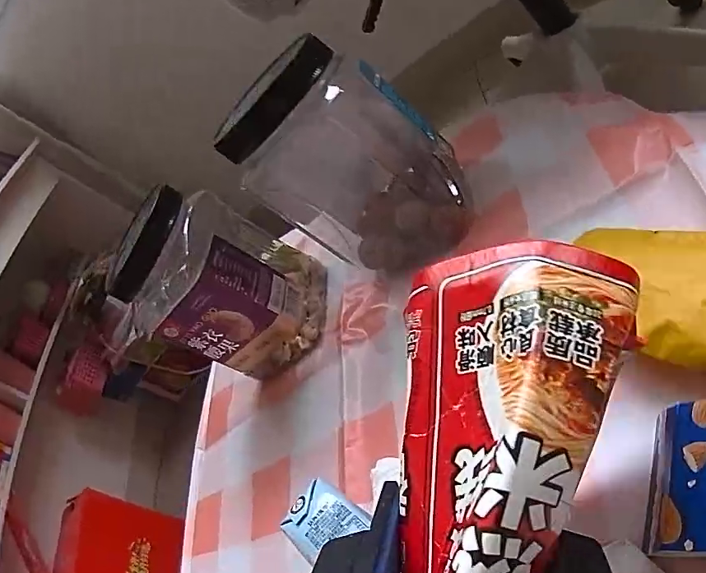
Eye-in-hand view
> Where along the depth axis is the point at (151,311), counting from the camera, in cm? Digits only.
36.4
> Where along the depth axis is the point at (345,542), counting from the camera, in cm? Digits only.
9.1
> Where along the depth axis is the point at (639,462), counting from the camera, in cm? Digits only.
16.7
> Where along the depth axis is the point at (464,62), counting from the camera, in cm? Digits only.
109.5
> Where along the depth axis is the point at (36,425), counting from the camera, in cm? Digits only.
117.0
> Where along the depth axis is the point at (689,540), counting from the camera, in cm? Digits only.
12.0
